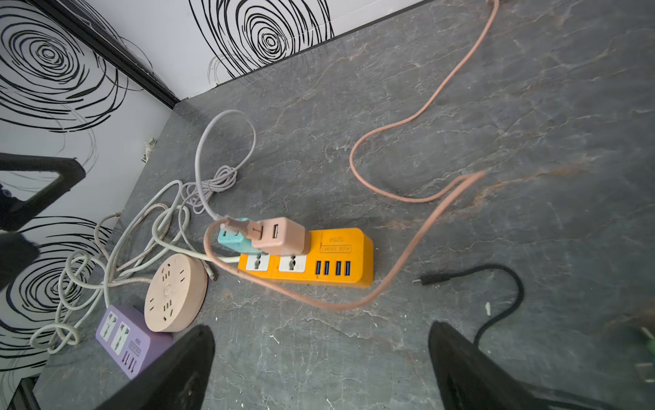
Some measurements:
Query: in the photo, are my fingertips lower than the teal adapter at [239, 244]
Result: yes
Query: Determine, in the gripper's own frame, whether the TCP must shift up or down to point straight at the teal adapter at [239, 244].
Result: down
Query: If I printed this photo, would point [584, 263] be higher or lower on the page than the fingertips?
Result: higher
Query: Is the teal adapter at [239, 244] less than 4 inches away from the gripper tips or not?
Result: no
